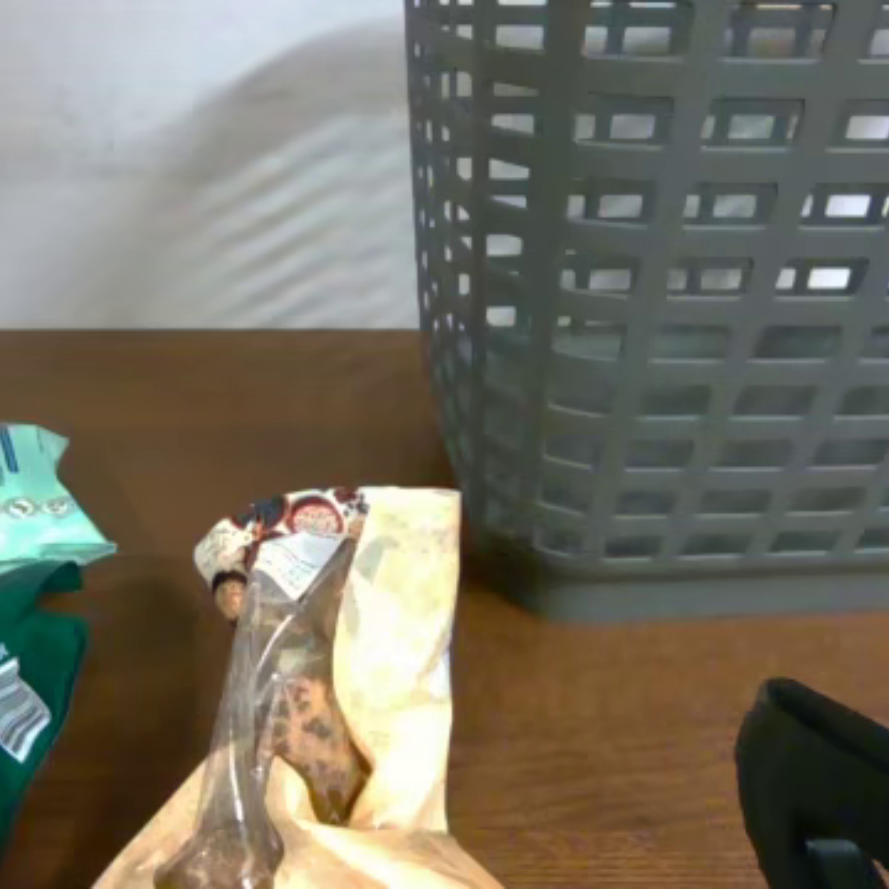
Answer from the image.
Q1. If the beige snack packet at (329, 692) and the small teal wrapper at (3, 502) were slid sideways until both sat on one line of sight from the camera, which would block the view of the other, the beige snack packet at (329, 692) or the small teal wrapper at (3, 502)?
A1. the beige snack packet

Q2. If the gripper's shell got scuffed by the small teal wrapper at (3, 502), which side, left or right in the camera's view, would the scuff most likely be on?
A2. left

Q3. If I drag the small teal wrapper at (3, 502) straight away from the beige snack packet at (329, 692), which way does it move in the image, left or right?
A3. left

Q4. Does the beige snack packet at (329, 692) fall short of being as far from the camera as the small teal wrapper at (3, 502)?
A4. yes

